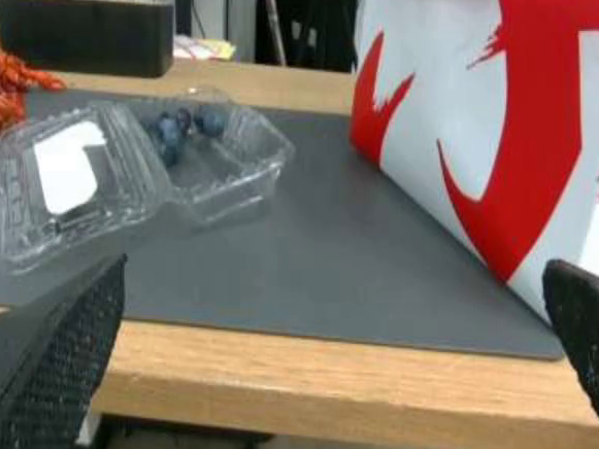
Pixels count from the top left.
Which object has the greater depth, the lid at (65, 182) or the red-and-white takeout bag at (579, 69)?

The lid

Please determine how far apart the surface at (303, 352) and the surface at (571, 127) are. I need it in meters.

Approx. 0.177 m

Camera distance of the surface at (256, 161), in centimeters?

Approx. 43.2 cm

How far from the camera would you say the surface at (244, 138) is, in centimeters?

Approx. 44.4 cm

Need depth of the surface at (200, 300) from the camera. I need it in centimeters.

Approx. 30.0 cm

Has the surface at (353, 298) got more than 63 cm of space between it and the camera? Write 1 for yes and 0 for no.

0

